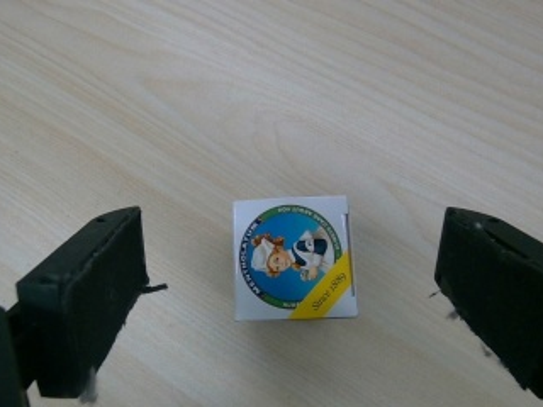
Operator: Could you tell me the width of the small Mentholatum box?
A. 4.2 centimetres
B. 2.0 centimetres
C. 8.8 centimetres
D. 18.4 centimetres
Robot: A
